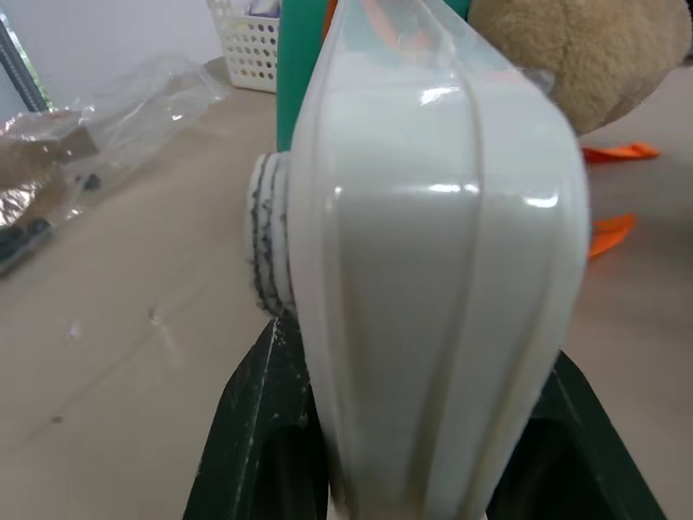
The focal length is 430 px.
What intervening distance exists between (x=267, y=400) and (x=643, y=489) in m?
0.051

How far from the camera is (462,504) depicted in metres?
0.060

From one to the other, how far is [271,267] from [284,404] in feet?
0.063

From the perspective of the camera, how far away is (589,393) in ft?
0.211

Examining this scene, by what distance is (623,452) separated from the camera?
58mm

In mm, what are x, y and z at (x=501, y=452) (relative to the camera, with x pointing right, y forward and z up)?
(21, 58, -26)

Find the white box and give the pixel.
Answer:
[433, 272]

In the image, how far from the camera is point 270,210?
2.40 inches

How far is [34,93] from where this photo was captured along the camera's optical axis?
78.7 cm

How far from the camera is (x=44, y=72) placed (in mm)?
794

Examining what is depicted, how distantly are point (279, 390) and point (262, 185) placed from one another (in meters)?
0.030

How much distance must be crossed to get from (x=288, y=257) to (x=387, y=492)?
0.117 ft

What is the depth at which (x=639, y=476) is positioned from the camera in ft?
0.186

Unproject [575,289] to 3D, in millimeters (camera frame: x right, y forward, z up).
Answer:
(32, 59, -4)

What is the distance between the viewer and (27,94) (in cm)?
78.0
